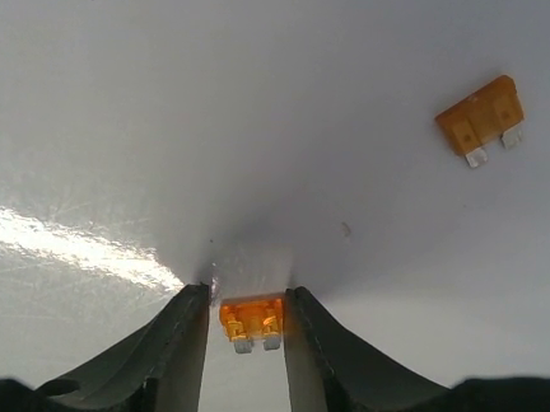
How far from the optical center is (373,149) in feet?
0.432

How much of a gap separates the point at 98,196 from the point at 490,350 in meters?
0.133

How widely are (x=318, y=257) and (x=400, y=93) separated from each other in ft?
0.165

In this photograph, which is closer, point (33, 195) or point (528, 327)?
point (33, 195)

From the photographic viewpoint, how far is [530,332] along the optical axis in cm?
16.3

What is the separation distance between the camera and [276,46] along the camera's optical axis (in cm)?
11.9

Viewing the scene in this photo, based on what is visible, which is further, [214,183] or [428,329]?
[428,329]

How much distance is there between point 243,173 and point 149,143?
0.025 metres

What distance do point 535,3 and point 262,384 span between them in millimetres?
133

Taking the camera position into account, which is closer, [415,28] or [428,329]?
[415,28]

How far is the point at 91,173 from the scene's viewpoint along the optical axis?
0.426 ft

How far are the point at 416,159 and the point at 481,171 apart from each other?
0.73 inches

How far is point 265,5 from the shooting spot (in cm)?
11.5

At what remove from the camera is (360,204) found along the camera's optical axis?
0.455ft

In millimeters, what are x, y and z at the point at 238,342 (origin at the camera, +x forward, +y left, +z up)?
(153, 11, -43)

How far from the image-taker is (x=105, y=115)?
0.405 feet

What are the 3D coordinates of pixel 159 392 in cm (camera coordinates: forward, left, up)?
(7.2, 1.7, -2.8)

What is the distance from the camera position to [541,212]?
0.143 m

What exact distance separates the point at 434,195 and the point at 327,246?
0.032 meters

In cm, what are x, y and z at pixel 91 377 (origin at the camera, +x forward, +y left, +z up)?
(7.6, 2.9, -2.7)

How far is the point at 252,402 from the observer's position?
0.171 meters
